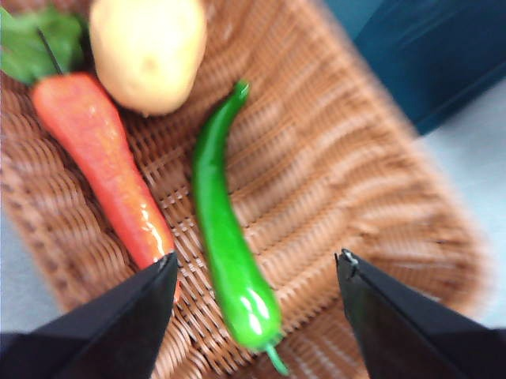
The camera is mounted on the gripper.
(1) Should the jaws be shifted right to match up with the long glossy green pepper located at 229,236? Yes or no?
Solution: No
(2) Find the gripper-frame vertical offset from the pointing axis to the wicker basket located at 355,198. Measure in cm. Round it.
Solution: Move 2 cm down.
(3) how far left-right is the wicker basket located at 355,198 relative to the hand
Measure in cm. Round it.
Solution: Around 7 cm to the right.
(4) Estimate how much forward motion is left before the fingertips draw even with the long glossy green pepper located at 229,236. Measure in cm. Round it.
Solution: 7 cm.
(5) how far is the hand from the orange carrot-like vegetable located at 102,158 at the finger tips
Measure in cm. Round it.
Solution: My estimate: 12 cm.
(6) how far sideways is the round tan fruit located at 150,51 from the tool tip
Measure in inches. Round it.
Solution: My estimate is 2 in to the left.
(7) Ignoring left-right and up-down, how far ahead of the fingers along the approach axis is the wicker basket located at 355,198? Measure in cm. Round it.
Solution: Approx. 11 cm.
